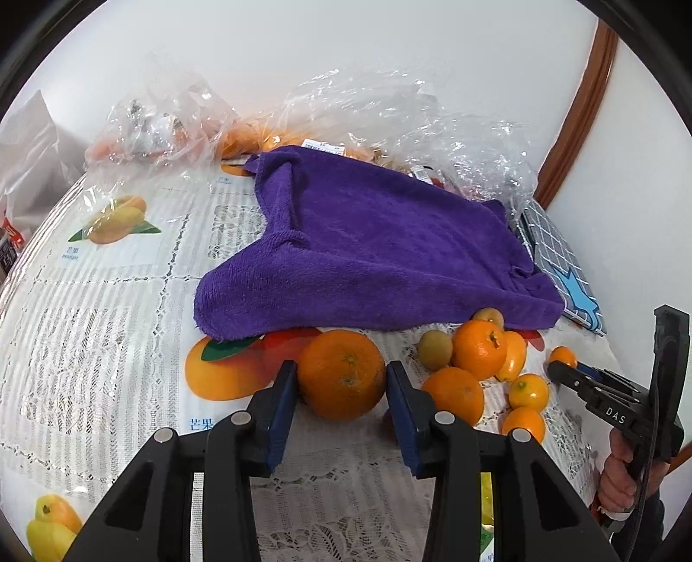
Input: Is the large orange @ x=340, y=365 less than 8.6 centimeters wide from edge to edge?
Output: Yes.
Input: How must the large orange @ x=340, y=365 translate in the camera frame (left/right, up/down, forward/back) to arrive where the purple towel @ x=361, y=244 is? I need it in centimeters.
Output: right by 1.8, up by 7.4, forward by 12.1
